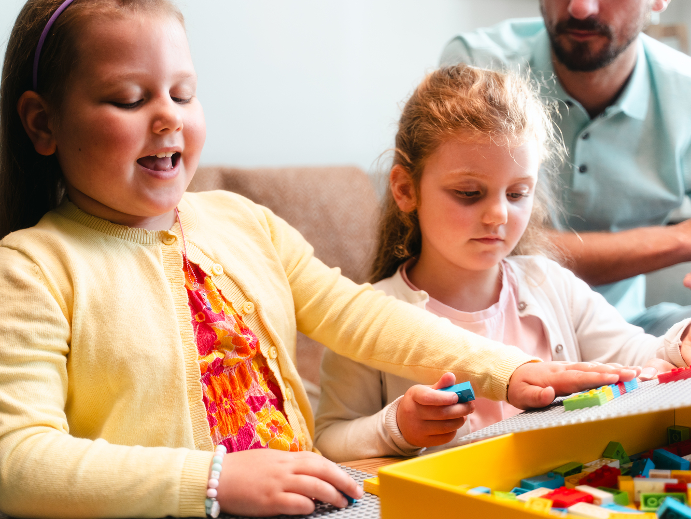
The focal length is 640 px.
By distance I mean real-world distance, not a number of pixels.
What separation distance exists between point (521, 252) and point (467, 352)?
0.43 m

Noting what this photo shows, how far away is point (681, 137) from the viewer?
1462 mm

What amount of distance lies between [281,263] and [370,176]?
3.13ft

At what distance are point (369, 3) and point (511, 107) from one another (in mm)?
1262

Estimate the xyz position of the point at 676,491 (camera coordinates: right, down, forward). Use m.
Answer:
(0.27, 0.19, 0.52)

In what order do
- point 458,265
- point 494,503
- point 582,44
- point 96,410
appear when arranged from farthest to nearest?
point 582,44
point 458,265
point 96,410
point 494,503

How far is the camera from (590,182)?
1.46m

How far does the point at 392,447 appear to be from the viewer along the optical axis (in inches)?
29.8

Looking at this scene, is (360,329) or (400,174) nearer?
(360,329)

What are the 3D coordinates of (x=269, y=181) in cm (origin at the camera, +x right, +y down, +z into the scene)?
(-18, -18, 152)

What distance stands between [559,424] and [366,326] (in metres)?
0.35

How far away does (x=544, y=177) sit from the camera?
1.17 meters

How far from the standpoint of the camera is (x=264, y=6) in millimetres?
1804

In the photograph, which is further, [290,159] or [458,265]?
[290,159]

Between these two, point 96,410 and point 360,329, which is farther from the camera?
point 360,329

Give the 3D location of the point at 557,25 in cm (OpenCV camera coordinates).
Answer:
(47, -52, 143)

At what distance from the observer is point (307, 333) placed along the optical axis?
2.82 feet

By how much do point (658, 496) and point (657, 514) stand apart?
0.04 meters

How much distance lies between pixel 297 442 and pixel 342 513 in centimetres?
20

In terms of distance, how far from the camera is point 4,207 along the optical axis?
728 millimetres

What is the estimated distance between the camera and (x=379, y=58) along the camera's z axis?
6.82 feet

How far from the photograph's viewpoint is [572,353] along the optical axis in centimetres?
98

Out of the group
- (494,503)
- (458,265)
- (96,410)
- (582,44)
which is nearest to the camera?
(494,503)
